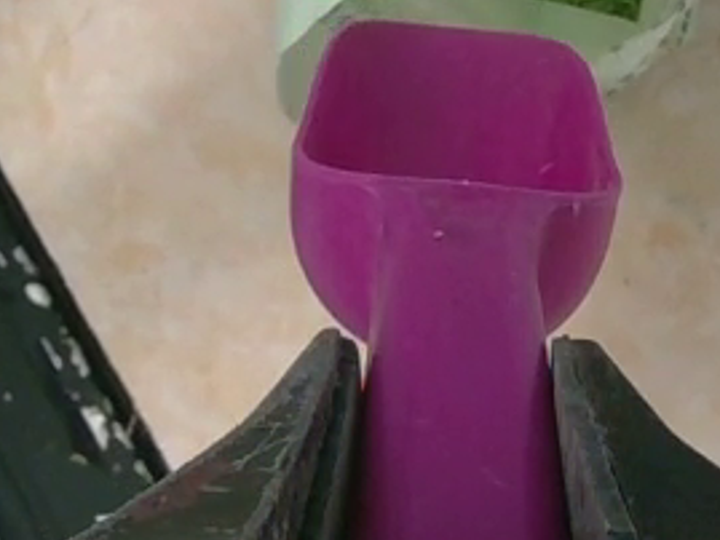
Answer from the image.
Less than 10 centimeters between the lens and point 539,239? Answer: nope
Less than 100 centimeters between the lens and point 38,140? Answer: yep
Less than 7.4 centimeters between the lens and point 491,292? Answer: nope
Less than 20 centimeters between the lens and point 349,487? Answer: yep
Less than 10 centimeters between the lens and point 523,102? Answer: nope
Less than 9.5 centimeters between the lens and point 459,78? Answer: nope
